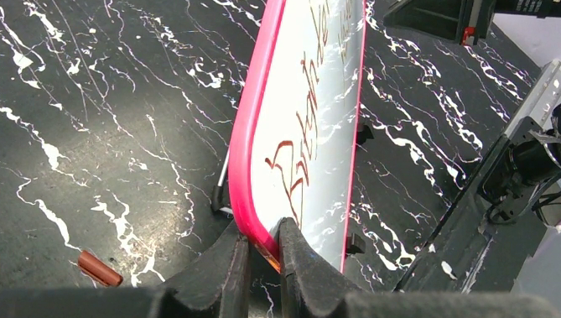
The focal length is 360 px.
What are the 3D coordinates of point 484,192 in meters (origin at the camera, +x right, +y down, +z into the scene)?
(0.282, 0.047, 0.506)

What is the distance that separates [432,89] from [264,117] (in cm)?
50.8

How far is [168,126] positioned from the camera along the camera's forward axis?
39.0cm

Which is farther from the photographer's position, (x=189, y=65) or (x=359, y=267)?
(x=189, y=65)

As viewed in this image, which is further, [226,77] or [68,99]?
[226,77]

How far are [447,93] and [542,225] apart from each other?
0.23 m

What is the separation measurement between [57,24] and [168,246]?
27.3 cm

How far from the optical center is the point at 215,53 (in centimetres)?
45.0

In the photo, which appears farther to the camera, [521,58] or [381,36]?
[521,58]

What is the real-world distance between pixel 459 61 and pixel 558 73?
249 mm

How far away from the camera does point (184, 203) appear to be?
1.191 feet

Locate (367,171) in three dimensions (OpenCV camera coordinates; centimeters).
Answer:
(10.9, 1.6, 45.6)

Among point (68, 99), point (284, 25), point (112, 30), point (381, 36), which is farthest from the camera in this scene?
point (381, 36)

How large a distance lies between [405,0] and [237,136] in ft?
1.07

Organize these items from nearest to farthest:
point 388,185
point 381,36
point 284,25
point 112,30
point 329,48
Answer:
point 284,25, point 329,48, point 112,30, point 388,185, point 381,36

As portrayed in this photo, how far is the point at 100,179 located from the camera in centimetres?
34.4

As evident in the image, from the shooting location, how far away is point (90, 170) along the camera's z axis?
34.4cm

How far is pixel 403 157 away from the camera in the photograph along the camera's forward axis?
48.5cm

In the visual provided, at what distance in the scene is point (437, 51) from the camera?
0.60 m

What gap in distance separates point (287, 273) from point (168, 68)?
1.248 ft

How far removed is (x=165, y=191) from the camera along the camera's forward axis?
1.184ft

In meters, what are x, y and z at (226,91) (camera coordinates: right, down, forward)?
(-0.064, -0.080, 0.434)

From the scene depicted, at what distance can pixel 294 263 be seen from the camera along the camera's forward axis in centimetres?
9.1
